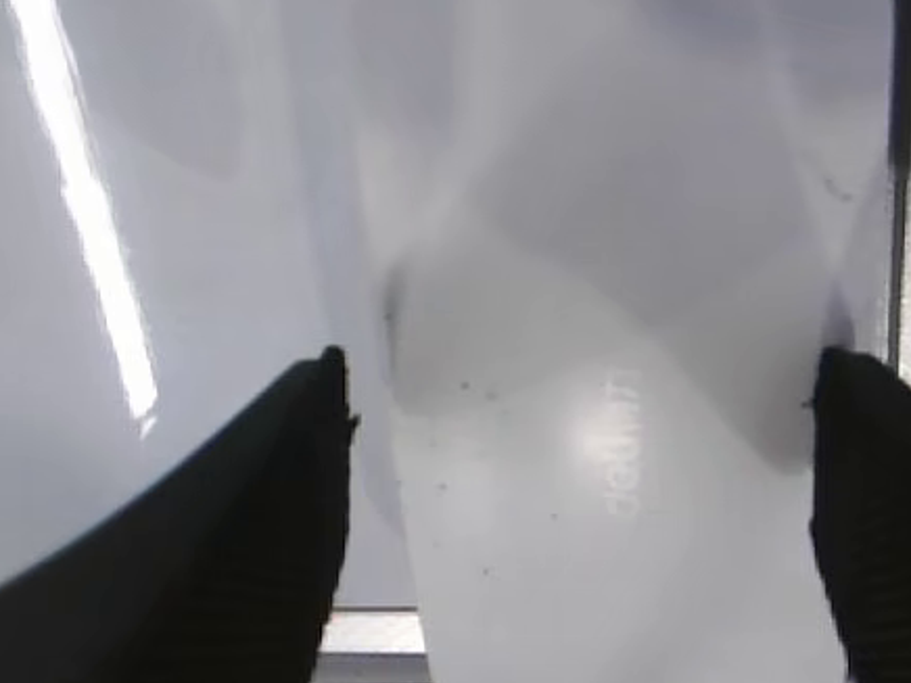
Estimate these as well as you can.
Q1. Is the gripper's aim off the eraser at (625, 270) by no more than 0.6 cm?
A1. nope

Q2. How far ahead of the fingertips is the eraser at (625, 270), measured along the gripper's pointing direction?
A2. about 10 mm

